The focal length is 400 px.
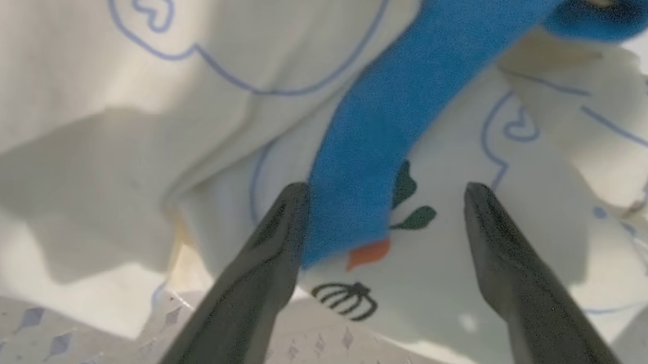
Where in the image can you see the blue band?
[441,58]

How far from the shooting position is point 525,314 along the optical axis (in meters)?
0.07

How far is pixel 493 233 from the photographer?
85mm

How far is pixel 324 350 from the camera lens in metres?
0.17

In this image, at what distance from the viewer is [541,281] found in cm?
7.2

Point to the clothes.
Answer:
(196, 58)
